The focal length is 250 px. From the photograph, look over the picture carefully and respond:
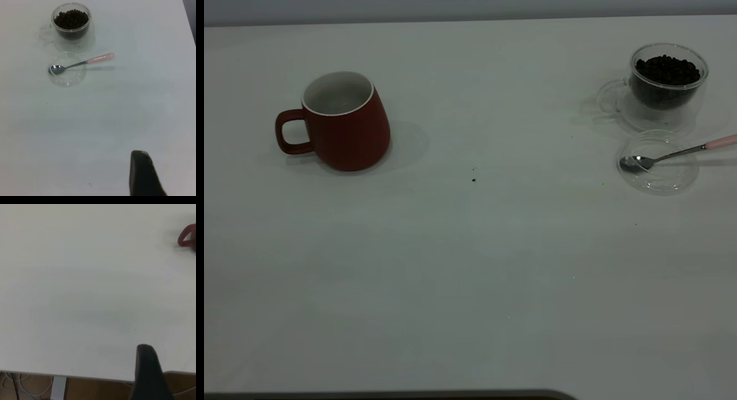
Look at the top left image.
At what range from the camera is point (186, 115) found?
1.680 feet

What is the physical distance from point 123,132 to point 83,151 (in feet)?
0.28

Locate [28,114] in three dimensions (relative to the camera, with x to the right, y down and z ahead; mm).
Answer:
(-144, 35, 508)

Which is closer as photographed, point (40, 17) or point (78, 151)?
point (78, 151)

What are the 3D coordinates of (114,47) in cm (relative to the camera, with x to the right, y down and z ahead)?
(4.0, -11.9, 59.6)

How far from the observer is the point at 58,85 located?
0.54 metres

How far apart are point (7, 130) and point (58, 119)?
0.335 feet

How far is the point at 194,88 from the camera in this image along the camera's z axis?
543 millimetres

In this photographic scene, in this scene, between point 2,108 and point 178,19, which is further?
point 178,19

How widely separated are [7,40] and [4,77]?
11.0 cm

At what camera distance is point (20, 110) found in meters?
0.51

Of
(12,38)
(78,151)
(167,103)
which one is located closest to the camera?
(78,151)

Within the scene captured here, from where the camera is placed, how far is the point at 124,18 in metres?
0.64

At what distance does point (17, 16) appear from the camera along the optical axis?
2.113 ft

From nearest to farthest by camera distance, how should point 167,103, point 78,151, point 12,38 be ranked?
1. point 78,151
2. point 167,103
3. point 12,38

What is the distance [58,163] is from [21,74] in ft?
0.74

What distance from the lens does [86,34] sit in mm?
568

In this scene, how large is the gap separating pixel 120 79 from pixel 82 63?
0.09 meters

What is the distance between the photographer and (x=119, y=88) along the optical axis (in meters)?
0.54

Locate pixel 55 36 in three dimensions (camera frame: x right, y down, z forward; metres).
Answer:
(-0.100, -0.143, 0.574)

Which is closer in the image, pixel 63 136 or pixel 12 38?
pixel 63 136

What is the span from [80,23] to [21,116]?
23.8 cm

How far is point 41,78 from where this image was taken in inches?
21.70
